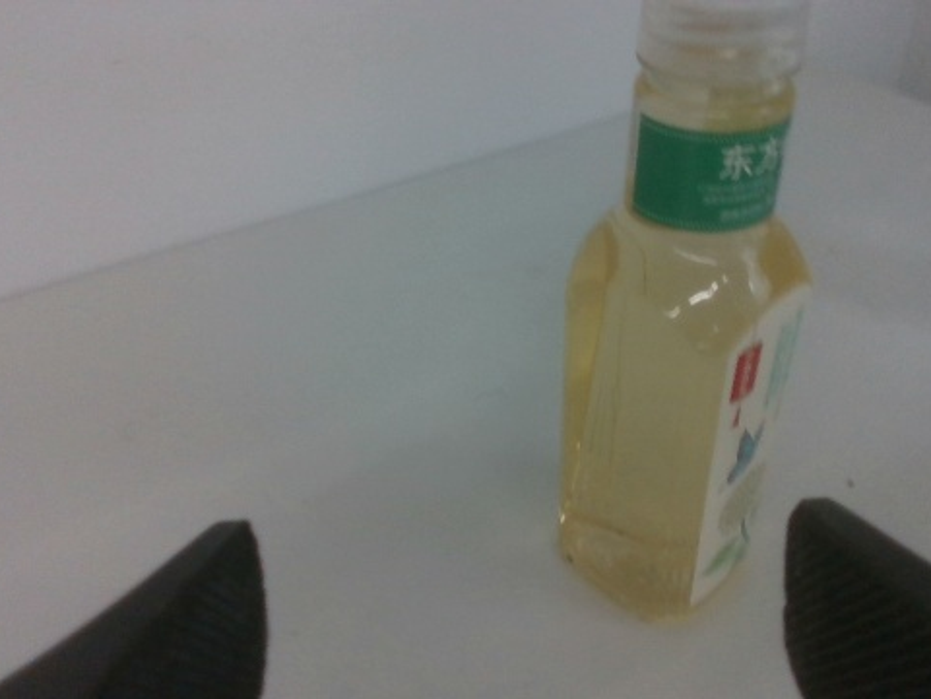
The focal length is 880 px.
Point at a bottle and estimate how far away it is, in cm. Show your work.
Pixel: (689, 272)
Opposite edges: (570, 273), (797, 326)
Apparent size = √((797 - 570)² + (326 - 273)²) = 233 px
True size ≈ 6.6 cm
Distance from the camera = focal length × true size / apparent size = 880 × 6.6 / 233 = 24.9 cm
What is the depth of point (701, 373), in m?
0.24
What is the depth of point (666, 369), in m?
0.24
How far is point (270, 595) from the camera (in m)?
0.33
